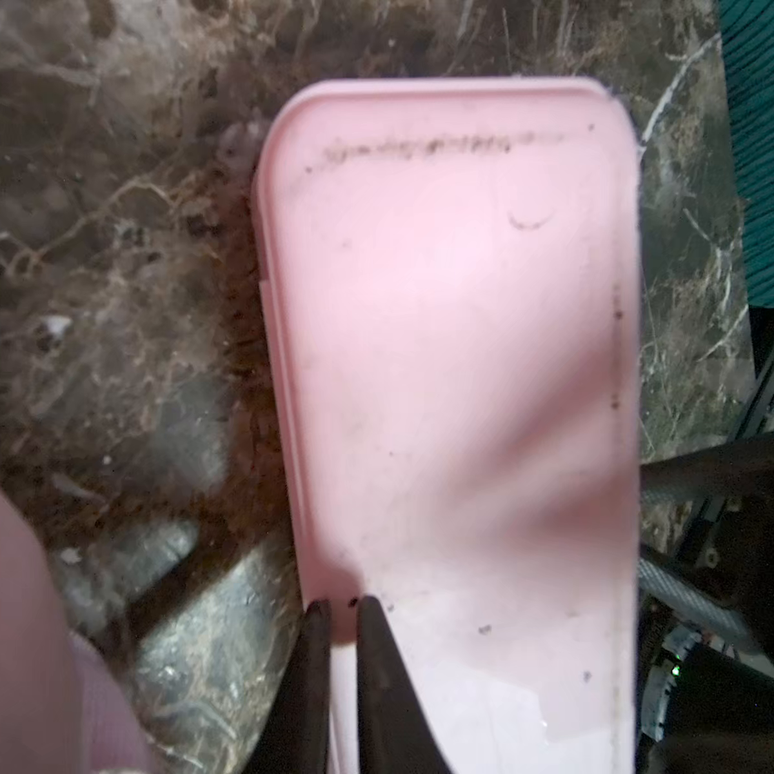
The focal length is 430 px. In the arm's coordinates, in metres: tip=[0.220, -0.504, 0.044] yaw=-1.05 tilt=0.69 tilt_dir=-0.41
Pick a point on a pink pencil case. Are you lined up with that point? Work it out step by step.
Pink pencil case: at (444, 200)
Going straight down, the gripper lands at: (277, 566)
Gap right in the image ≈ 0.018 m
Gap up in the image ≈ 0.084 m
Image right, in the arm's axes = (cos(yaw), sin(yaw)) = (cos(-1.05), sin(-1.05)) = (0.498, -0.867)
Image up, in the arm's axes = (-sin(yaw), cos(yaw)) = (0.867, 0.498)
Move = gap right · image right + gap up · image up = 0.018 · (0.498, -0.867) + 0.084 · (0.867, 0.498) = (0.082, 0.026) m
Goal = tip + move = (0.220, -0.504) + (0.082, 0.026) = (0.302, -0.478) m
Distance to move = √(0.082² + 0.026²) = 0.086 m
Lined up (within 0.02 m)? 0.086 ≥ 0.02, so no
